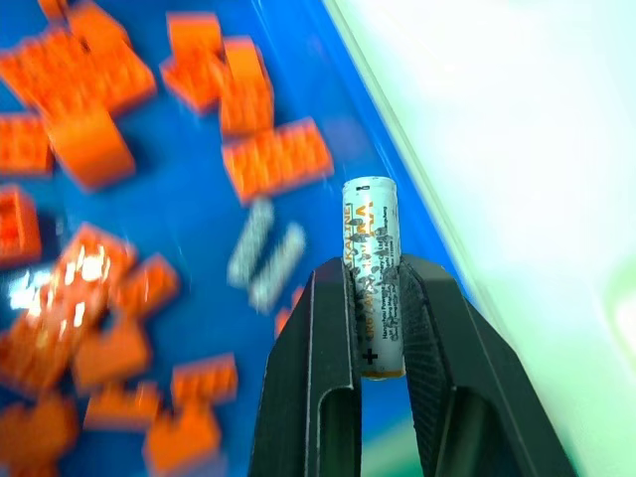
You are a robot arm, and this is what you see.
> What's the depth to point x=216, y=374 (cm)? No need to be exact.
Maybe 19 cm.
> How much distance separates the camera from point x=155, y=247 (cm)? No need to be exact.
About 21 cm from the camera.
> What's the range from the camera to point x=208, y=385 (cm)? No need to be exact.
I'd say 19 cm.
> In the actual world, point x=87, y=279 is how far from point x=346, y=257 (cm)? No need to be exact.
Straight line: 15 cm.
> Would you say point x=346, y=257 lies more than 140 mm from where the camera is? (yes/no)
No
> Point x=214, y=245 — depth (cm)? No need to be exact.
Maybe 21 cm.
